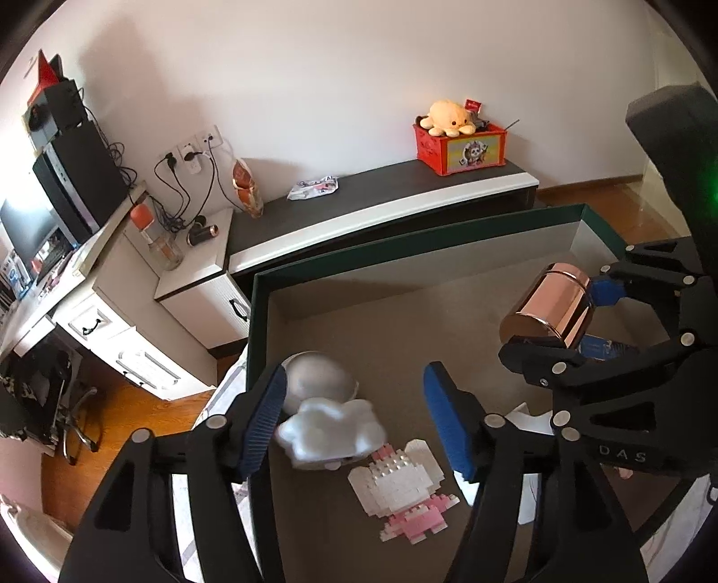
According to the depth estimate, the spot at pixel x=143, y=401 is 99.3cm from the camera.
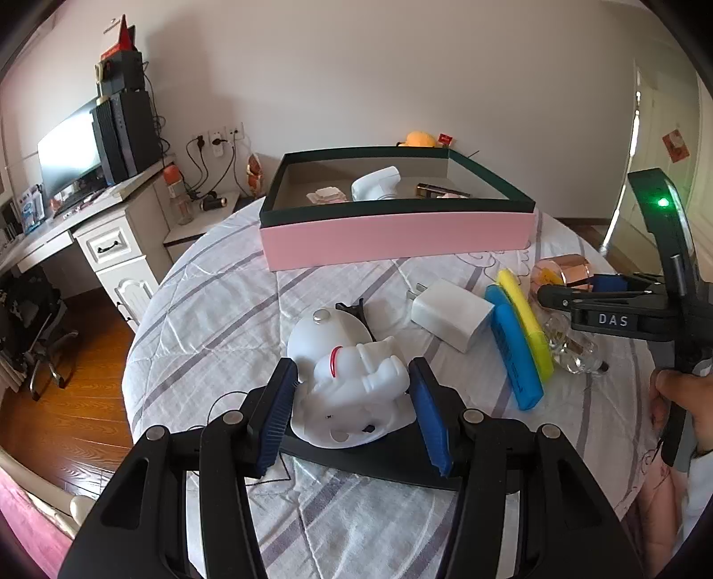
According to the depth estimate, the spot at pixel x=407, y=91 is 106.7cm from the camera.
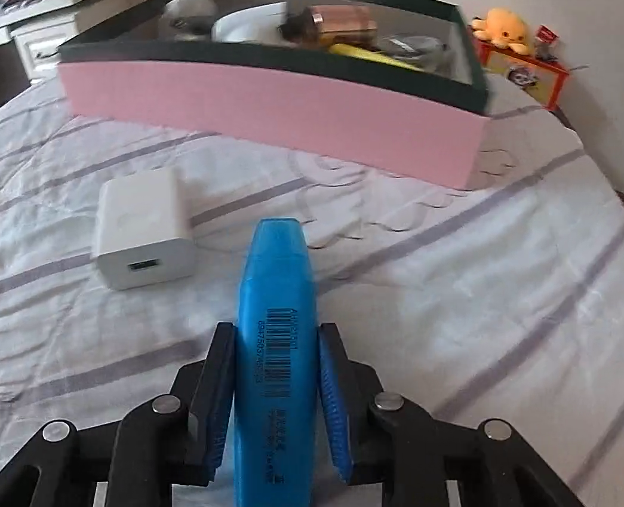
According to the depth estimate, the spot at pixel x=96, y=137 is 20.3cm from the camera.
